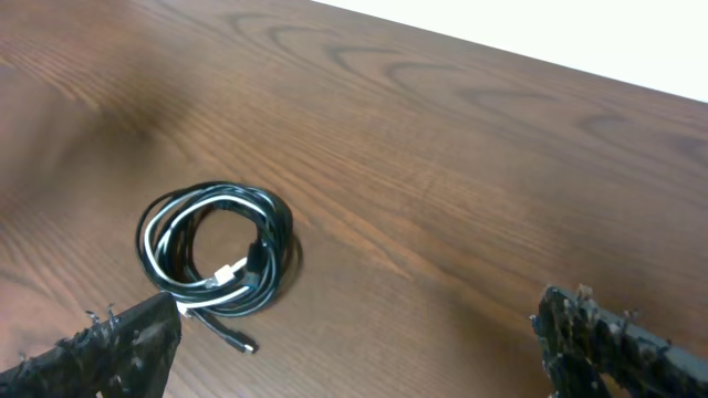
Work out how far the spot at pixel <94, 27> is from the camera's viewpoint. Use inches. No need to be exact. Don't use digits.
twenty-three inches
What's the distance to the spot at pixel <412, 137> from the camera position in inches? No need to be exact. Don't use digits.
sixteen inches
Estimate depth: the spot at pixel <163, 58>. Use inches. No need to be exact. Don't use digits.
twenty-one inches
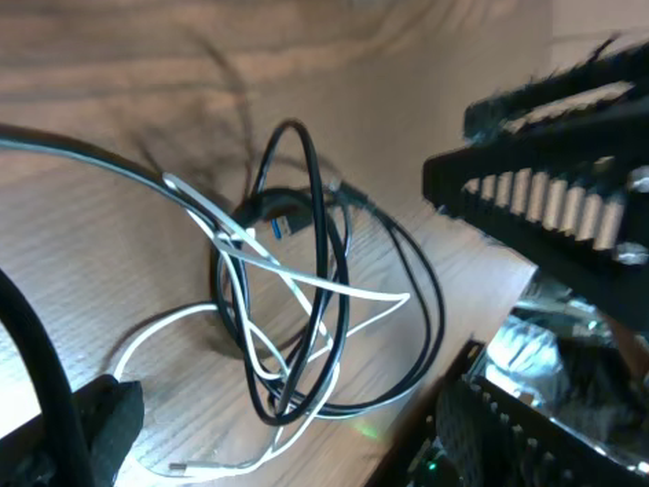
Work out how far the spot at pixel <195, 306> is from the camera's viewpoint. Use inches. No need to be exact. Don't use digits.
nine inches
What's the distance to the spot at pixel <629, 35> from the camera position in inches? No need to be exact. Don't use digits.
twenty-six inches
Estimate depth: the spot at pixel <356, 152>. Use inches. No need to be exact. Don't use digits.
thirteen inches
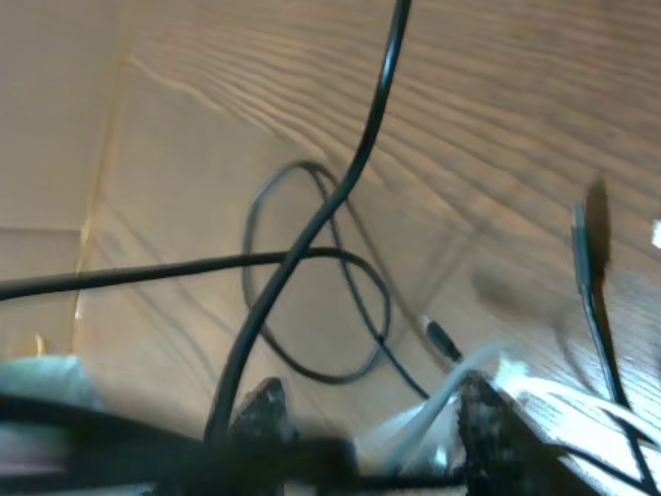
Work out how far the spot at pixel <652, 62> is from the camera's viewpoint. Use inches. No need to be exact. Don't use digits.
eight inches
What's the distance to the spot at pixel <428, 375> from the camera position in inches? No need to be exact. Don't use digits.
twelve inches
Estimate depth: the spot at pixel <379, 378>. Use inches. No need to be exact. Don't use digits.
thirteen inches
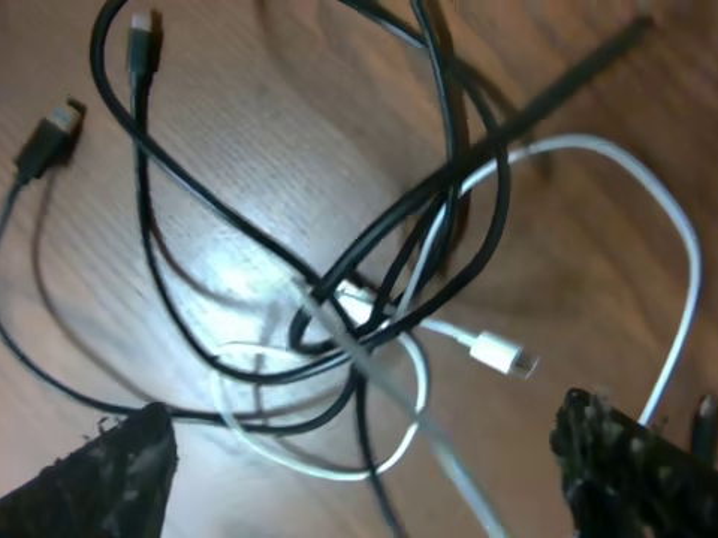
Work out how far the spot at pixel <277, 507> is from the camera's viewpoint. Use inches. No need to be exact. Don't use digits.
ten inches
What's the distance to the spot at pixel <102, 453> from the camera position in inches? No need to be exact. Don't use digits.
three inches
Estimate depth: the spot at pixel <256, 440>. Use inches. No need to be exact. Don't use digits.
ten inches
